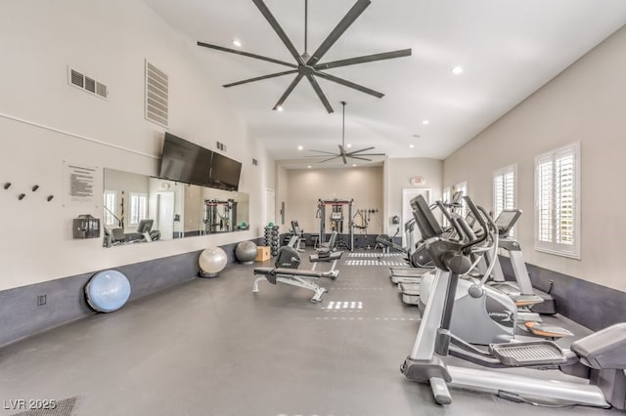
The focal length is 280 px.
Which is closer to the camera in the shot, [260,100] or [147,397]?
[147,397]

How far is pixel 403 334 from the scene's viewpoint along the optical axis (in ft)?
10.3

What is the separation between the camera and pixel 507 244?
3.74 meters

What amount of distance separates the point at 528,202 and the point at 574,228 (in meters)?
1.22

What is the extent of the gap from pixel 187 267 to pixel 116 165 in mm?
2339

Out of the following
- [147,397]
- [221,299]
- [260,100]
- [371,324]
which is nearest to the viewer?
[147,397]

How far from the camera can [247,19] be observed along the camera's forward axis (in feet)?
13.8

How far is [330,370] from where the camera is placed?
7.82ft

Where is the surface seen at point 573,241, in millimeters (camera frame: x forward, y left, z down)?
(3588, -3282, 425)

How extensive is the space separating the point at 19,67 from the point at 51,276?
7.31 ft

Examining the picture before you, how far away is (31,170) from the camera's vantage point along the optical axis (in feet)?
9.95

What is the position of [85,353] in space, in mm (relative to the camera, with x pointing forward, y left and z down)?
(2650, 2115, 1360)

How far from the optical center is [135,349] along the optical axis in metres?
2.75

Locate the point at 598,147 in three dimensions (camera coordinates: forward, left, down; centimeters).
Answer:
(324, -324, -68)

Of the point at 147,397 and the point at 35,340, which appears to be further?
the point at 35,340

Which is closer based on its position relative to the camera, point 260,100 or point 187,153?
point 187,153

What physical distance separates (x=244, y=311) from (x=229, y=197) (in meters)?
4.00

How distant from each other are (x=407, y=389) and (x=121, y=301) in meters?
3.67

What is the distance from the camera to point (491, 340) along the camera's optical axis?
2.84m

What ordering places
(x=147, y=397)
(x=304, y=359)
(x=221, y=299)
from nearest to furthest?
(x=147, y=397) < (x=304, y=359) < (x=221, y=299)

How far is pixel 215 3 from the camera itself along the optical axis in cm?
410

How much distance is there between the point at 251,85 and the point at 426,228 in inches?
208

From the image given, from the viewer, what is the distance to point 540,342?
2248 mm
